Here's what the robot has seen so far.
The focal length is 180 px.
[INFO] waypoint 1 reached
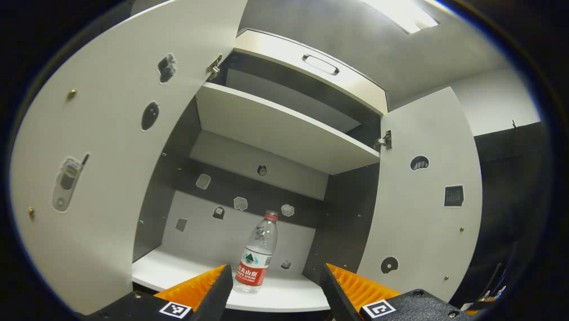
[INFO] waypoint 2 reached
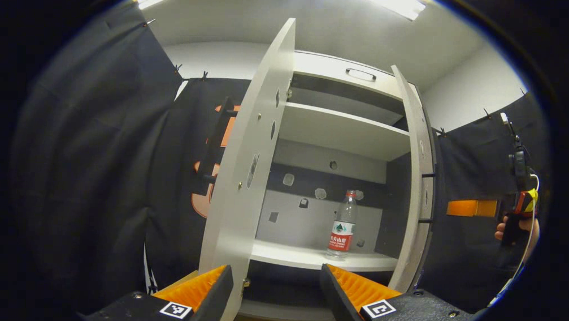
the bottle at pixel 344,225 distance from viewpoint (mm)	455
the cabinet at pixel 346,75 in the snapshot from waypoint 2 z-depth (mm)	527
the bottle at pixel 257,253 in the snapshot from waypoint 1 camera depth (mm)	325
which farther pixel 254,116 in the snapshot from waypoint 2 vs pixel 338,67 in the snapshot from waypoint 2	pixel 338,67 in the snapshot from waypoint 2
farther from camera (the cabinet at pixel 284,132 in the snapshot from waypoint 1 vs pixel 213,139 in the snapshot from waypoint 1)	pixel 213,139 in the snapshot from waypoint 1
